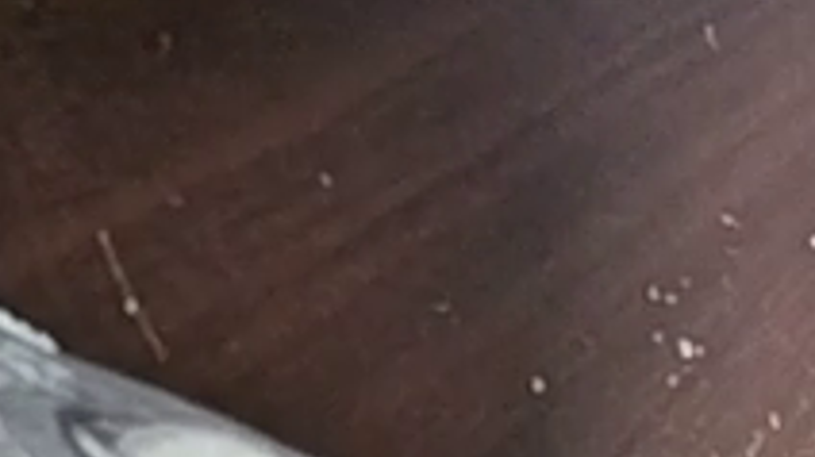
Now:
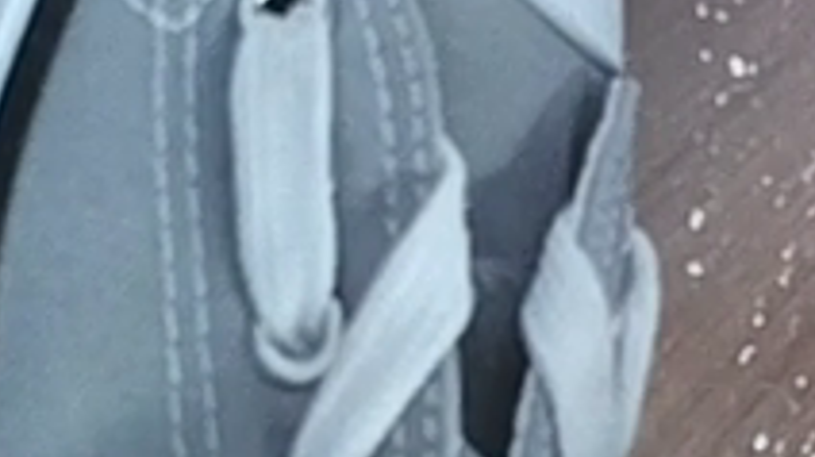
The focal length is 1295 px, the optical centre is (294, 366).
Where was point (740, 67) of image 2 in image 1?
[688, 348]
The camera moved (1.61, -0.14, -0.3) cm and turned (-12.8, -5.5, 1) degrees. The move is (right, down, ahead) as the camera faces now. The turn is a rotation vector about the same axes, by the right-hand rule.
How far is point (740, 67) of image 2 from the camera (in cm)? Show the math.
In image 1: (688, 348)
Lens distortion: too large to triangulate
Estimated depth ≈ 25.6 cm
